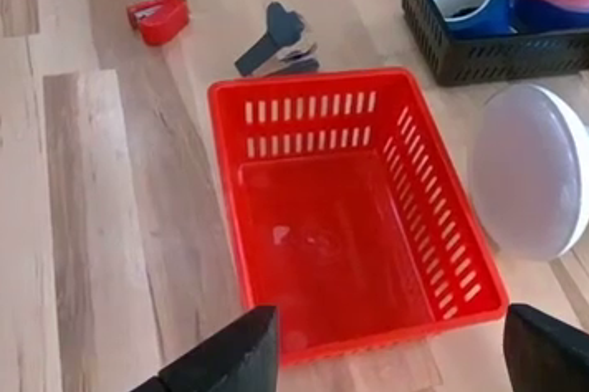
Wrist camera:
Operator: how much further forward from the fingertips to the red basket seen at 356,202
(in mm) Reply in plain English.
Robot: 210 millimetres ahead.
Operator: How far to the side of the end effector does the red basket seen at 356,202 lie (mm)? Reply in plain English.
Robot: It's 7 millimetres left.
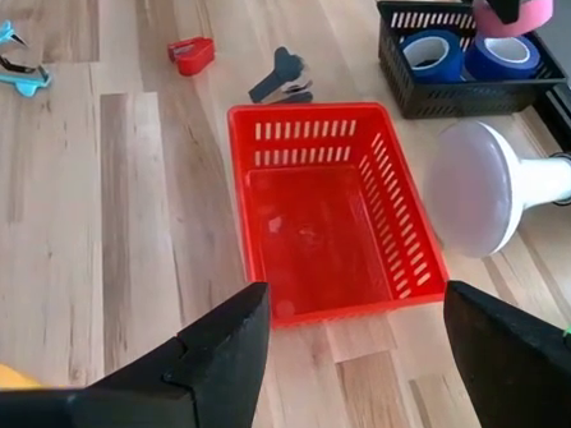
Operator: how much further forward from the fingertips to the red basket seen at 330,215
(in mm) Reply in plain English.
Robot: 202 millimetres ahead.
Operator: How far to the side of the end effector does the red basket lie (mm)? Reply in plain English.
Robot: It's 7 millimetres left.
